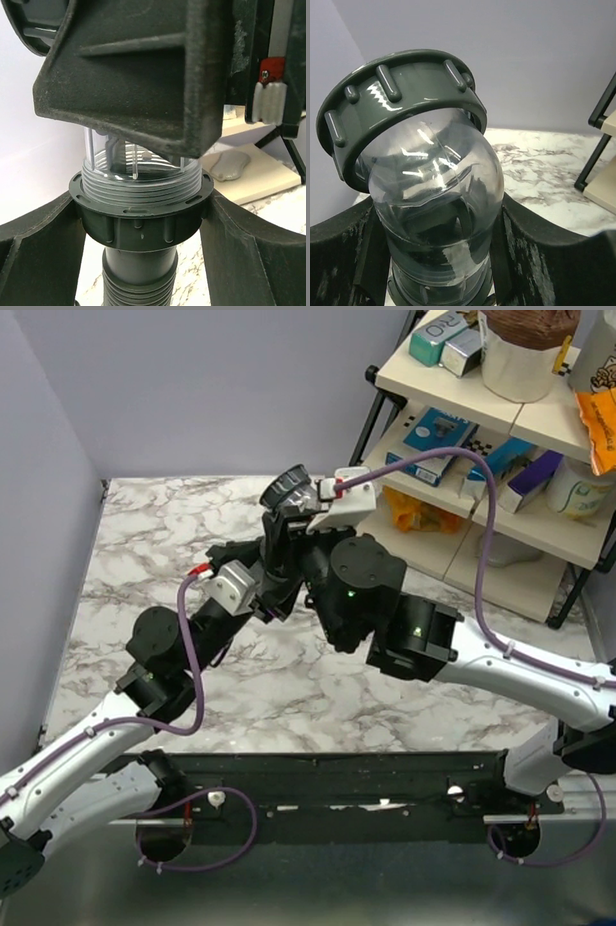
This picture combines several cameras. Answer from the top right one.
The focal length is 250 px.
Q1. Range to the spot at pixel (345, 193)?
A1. 730 mm

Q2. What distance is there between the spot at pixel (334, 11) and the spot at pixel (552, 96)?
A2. 629 mm

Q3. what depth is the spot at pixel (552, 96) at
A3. 686 mm

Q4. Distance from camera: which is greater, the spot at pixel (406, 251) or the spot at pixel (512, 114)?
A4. The spot at pixel (512, 114)

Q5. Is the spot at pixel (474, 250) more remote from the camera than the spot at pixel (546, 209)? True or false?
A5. False

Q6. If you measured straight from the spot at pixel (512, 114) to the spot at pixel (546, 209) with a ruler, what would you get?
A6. 308 mm

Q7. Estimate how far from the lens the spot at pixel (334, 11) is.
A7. 653 mm

